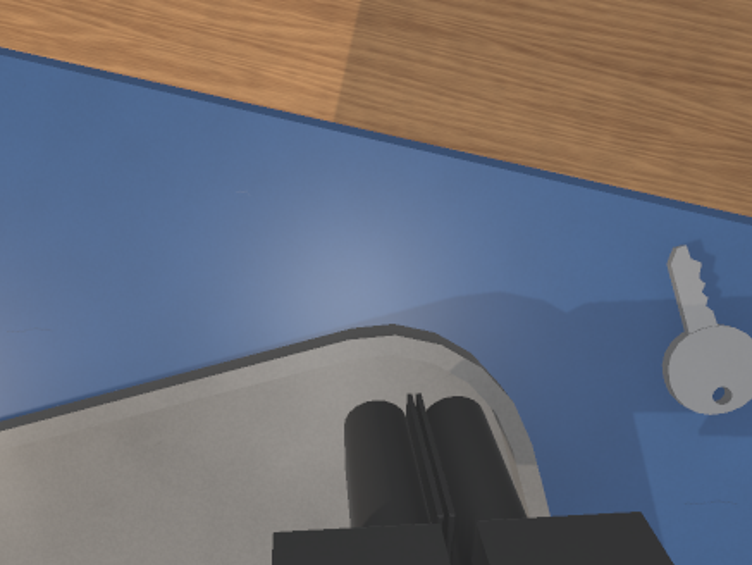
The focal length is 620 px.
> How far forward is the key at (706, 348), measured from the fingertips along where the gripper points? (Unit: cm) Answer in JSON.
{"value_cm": 1.7}
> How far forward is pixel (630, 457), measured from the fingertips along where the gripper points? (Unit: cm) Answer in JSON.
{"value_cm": 1.2}
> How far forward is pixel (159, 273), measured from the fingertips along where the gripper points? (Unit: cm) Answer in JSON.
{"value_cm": 4.0}
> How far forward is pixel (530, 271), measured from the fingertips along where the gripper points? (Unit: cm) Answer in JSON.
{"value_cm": 3.1}
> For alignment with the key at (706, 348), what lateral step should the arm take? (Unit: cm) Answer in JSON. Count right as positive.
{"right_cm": 6.5}
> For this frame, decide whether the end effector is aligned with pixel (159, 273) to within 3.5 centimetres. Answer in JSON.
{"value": false}
